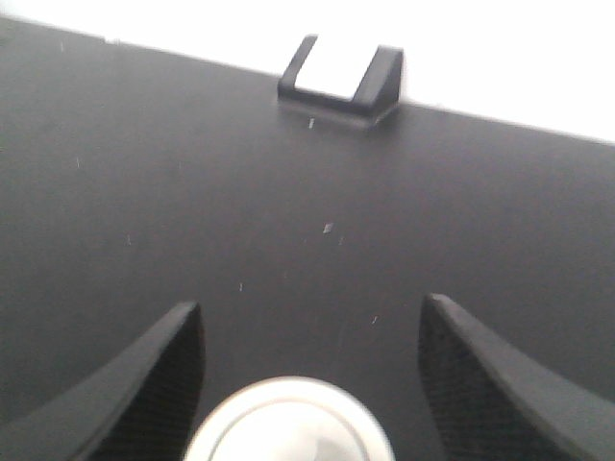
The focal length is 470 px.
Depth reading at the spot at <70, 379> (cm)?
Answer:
30.3 cm.
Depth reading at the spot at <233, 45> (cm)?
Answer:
77.5 cm.
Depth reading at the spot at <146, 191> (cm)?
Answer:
48.1 cm.
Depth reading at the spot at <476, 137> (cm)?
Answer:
56.5 cm.
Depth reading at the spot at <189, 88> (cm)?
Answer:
70.8 cm.
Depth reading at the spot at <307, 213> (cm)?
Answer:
44.6 cm.
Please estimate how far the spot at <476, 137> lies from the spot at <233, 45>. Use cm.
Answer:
42.3 cm.
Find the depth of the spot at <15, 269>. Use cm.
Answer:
38.8 cm.
